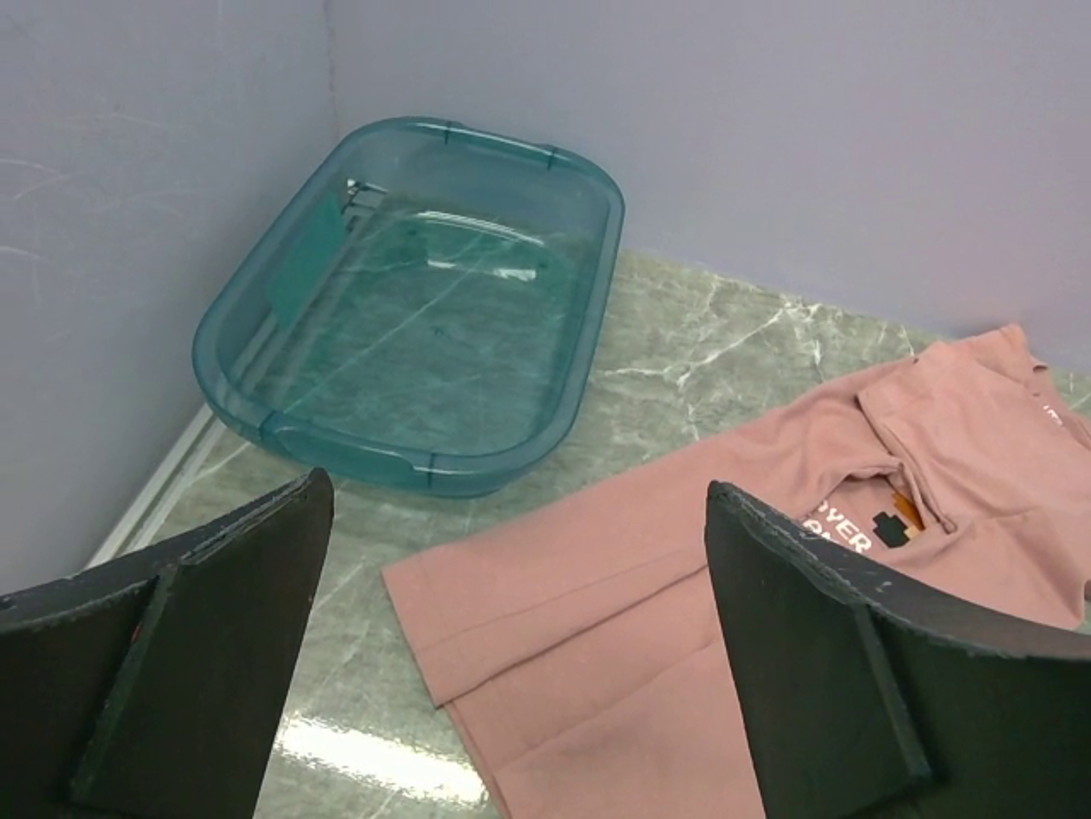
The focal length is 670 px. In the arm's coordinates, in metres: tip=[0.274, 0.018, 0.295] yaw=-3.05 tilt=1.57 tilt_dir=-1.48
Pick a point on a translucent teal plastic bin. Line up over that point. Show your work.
Translucent teal plastic bin: at (399, 340)
Where the gripper would land: (449, 767)
Offset right in the image ≈ -0.074 m
Offset up in the image ≈ 0.314 m
Image right, in the arm's axes = (cos(yaw), sin(yaw)) = (cos(-3.05), sin(-3.05)) = (-0.996, -0.091)
Image up, in the arm's axes = (-sin(yaw), cos(yaw)) = (0.091, -0.996)
Move = offset right * image right + offset up * image up = -0.074 * (-0.996, -0.091) + 0.314 * (0.091, -0.996) = (0.102, -0.306) m
Goal = tip + move = (0.274, 0.018) + (0.102, -0.306) = (0.376, -0.288) m
Distance to move = sqrt(0.102^2 + (-0.306)^2) = 0.323 m
Lined up before the move (within 0.02 m)? 0.323 >= 0.02, so no
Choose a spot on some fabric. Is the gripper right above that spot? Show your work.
Fabric: at (563, 630)
Where the gripper would land: (449, 767)
Offset right in the image ≈ 0.064 m
Offset up in the image ≈ 0.082 m
Image right, in the arm's axes = (cos(yaw), sin(yaw)) = (cos(-3.05), sin(-3.05)) = (-0.996, -0.091)
Image up, in the arm's axes = (-sin(yaw), cos(yaw)) = (0.091, -0.996)
Move = offset right * image right + offset up * image up = 0.064 * (-0.996, -0.091) + 0.082 * (0.091, -0.996) = (-0.056, -0.087) m
Goal = tip + move = (0.274, 0.018) + (-0.056, -0.087) = (0.218, -0.069) m
Distance to move = sqrt((-0.056)^2 + (-0.087)^2) = 0.103 m
Lined up (within 0.02 m)? 0.103 >= 0.02, so no
